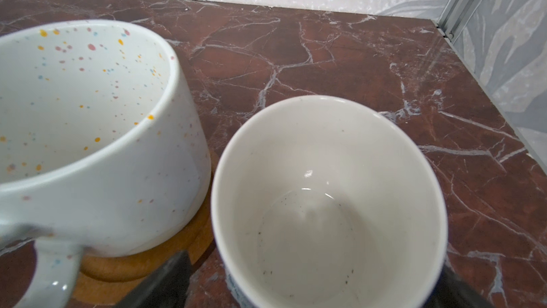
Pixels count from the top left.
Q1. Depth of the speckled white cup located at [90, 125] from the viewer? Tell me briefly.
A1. Looks like 0.14 meters.

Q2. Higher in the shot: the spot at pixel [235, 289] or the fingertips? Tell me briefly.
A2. In the shot, the fingertips appear higher than the spot at pixel [235, 289].

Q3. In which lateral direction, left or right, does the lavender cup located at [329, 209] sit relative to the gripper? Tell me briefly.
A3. Right!

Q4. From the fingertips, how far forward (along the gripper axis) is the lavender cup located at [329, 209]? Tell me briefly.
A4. Around 0.06 meters forward.

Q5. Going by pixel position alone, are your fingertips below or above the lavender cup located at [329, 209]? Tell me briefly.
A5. In the picture, the fingertips are below the lavender cup located at [329, 209].

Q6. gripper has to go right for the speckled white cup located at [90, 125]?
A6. no

